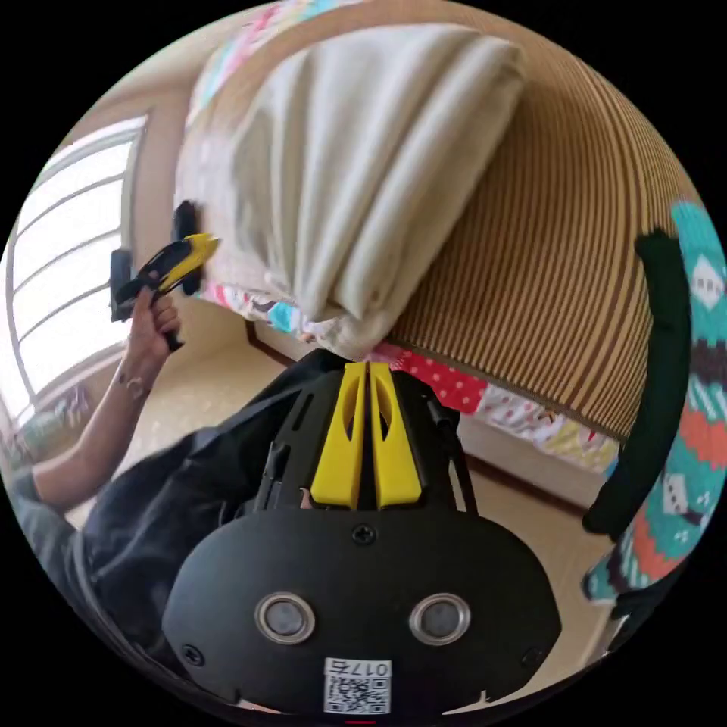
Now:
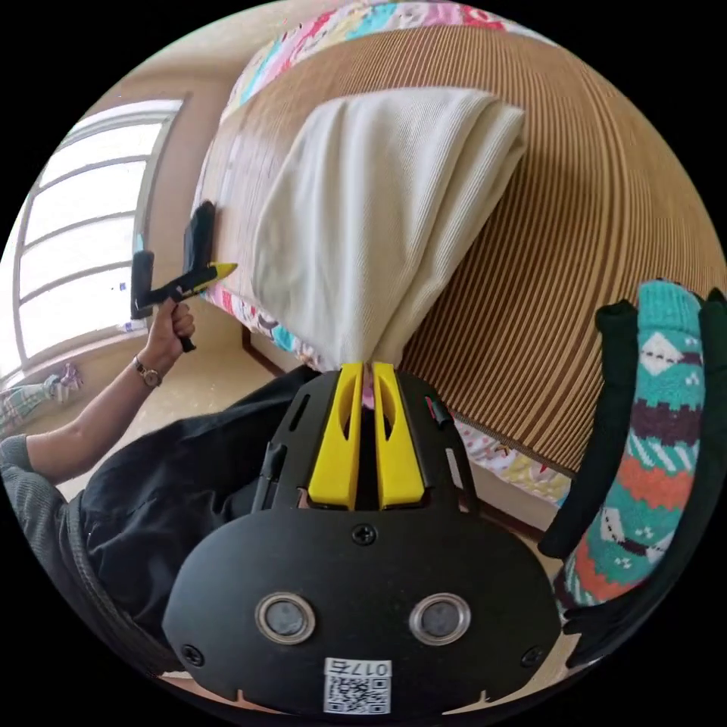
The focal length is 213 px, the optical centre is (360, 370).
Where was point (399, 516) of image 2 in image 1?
on the gripper
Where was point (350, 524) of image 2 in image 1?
on the gripper
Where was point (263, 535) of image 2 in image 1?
on the gripper
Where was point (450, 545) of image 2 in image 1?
on the gripper
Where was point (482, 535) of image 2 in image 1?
on the gripper
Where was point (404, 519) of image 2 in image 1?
on the gripper
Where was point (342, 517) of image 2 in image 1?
on the gripper
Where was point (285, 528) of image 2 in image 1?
on the gripper
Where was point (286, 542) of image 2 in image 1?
on the gripper
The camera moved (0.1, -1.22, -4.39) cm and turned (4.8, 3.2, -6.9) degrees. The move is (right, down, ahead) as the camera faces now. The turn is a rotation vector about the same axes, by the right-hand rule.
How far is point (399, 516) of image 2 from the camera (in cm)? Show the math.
Same point in image 1: it moves with the camera, so can't triangulate
Depth ≈ 4.8 cm
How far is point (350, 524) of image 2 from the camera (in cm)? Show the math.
Same point in image 1: it moves with the camera, so can't triangulate
Depth ≈ 4.6 cm
